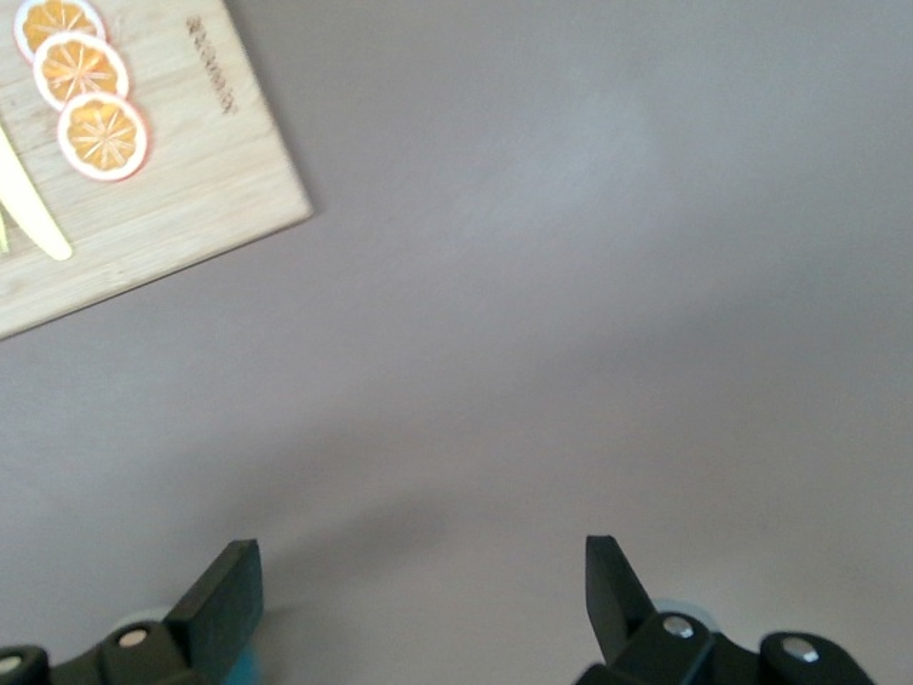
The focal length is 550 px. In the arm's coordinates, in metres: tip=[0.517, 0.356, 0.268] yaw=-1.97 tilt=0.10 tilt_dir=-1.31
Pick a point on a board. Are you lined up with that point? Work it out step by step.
Board: pixel (217, 184)
Going straight down, the gripper lands at: (415, 403)
Gap right in the picture ≈ -0.138 m
Gap up in the picture ≈ 0.162 m
Picture right, in the arm's axes = (cos(yaw), sin(yaw)) = (cos(-1.97), sin(-1.97)) = (-0.389, -0.921)
Picture up, in the arm's axes = (-sin(yaw), cos(yaw)) = (0.921, -0.389)
Move = gap right × picture right + gap up × picture up = -0.138 × (-0.389, -0.921) + 0.162 × (0.921, -0.389) = (0.203, 0.064) m
Goal = tip + move = (0.517, 0.356) + (0.203, 0.064) = (0.720, 0.420) m
Length of the move = √(0.203² + 0.064²) = 0.213 m
Lined up (within 0.02 m)? 0.213 ≥ 0.02, so no
